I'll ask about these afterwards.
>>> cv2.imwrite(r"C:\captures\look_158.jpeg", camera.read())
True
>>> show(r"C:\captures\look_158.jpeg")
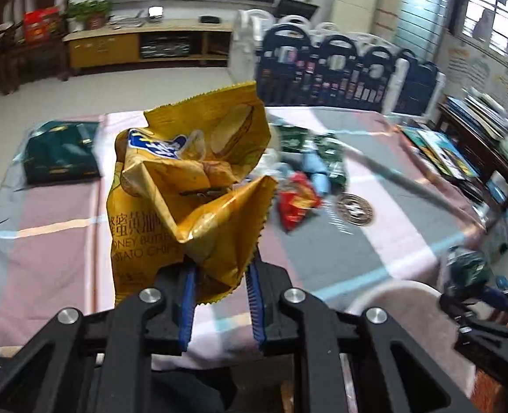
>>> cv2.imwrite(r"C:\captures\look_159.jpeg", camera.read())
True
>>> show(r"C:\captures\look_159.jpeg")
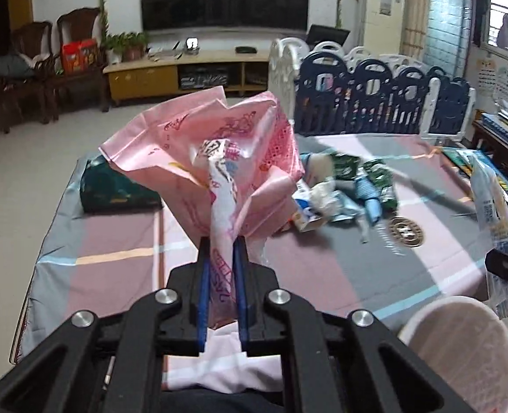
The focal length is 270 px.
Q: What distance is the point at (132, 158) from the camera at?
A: about 0.117 m
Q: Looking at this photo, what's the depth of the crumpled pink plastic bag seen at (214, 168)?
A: about 0.110 m
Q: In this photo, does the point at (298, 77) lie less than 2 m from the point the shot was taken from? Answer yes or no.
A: yes
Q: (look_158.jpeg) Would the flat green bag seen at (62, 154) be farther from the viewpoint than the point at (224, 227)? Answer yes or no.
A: yes
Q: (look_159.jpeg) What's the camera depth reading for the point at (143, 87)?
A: about 2.031 m
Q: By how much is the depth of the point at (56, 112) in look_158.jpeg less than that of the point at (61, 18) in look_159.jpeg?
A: 0.269 m
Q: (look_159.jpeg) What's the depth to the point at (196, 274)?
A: about 0.090 m
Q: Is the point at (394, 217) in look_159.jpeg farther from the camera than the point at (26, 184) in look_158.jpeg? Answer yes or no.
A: yes
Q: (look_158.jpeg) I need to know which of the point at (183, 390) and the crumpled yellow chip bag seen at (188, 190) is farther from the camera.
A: the point at (183, 390)
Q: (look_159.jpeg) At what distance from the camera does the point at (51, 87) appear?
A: about 1.716 m
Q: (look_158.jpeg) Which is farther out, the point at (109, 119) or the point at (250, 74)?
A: the point at (250, 74)
